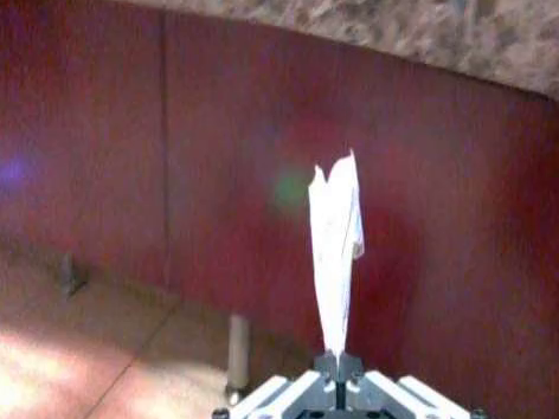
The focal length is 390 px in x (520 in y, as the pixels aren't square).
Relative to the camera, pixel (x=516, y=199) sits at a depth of 48 cm.
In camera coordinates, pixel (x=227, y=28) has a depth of 56 cm.
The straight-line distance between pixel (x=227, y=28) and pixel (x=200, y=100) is 9 cm.
